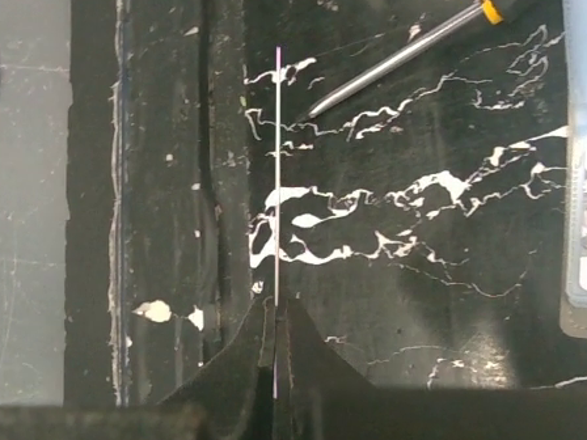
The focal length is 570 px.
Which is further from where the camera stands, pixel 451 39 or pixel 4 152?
pixel 4 152

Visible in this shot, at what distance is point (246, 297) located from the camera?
11.54 inches

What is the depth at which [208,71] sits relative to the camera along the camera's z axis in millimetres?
330

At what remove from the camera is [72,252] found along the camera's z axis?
1.229ft

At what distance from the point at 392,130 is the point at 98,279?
209 millimetres

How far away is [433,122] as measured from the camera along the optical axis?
24.7cm

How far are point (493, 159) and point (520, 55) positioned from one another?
0.139 feet

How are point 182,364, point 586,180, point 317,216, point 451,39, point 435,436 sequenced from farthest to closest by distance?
1. point 182,364
2. point 317,216
3. point 451,39
4. point 586,180
5. point 435,436

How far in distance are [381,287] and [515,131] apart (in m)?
0.084

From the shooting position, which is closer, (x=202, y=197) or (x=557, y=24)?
(x=557, y=24)

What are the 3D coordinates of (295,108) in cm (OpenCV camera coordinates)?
(0.1, -5.6, 28.9)

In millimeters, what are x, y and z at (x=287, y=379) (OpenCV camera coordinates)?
(-1, 25, 88)

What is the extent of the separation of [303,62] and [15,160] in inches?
10.25

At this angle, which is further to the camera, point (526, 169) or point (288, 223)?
point (288, 223)

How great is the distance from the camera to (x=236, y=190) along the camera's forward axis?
0.306 m

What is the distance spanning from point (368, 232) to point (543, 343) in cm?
8.5

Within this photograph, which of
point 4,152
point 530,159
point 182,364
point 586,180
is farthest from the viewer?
point 4,152

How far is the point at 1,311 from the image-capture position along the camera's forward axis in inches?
16.29

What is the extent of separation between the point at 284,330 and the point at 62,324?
0.302m

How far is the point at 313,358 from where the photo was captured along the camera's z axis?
3.88 inches

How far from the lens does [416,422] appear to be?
0.033m

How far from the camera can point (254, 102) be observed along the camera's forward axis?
12.00 inches

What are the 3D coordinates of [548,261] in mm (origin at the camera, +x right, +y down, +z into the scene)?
(96, 16, 214)
